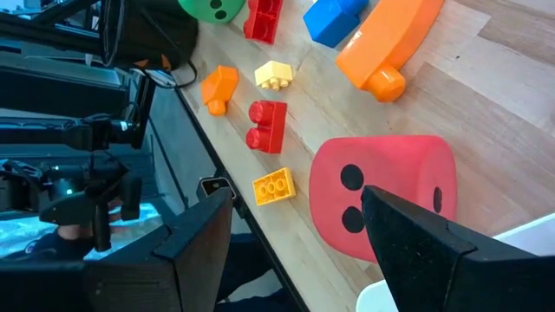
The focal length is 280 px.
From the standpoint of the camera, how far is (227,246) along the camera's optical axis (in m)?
0.097

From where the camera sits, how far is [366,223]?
0.101 m

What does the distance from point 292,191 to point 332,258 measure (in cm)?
8.2

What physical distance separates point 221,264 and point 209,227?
0.066ft

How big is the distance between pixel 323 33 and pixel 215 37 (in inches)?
10.46

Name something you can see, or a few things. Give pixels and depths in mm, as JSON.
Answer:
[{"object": "red die", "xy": [395, 169], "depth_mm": 165}]

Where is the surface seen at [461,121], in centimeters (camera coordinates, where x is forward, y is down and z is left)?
(20.6, -2.5, -13.6)

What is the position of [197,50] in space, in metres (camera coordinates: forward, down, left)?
(0.523, -0.194, 0.149)

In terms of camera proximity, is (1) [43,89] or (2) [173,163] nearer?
(2) [173,163]

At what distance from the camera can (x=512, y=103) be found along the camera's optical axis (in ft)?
0.602

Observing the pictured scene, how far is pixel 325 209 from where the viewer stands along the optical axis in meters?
0.200

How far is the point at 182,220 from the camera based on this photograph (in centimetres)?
7.6

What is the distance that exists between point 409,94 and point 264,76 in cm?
16.2

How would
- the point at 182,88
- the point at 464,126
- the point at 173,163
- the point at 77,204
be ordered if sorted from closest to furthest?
the point at 464,126
the point at 77,204
the point at 182,88
the point at 173,163

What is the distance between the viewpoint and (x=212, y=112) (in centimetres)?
43.5

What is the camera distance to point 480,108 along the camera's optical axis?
0.644 ft

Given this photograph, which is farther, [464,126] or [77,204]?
[77,204]

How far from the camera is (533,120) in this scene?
0.577ft
